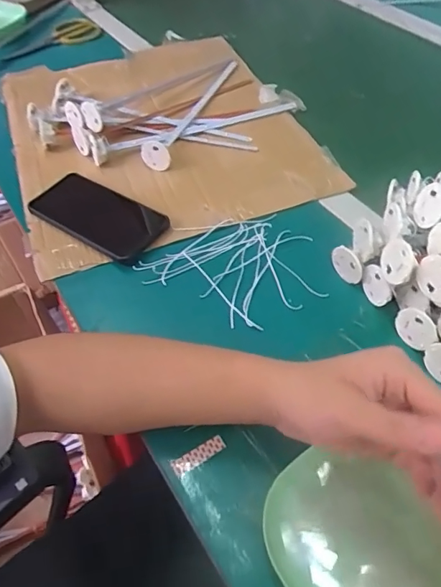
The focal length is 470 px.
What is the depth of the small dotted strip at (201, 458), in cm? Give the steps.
Opposite edges: (173, 471), (223, 440)
Actual size across the view ~ 4.7 cm
Size in the image = sqrt((223 - 173)**2 + (471 - 440)**2) = 59 px
Depth = focal length * actual size / size in the image = 470 * 4.7 / 59 = 37.4 cm
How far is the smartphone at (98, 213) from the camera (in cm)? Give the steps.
Opposite edges: (44, 192), (152, 243)
Actual size across the view ~ 13.8 cm
Size in the image = sqrt((152 - 44)**2 + (243 - 192)**2) = 119 px
Depth = focal length * actual size / size in the image = 470 * 13.8 / 119 = 54.5 cm
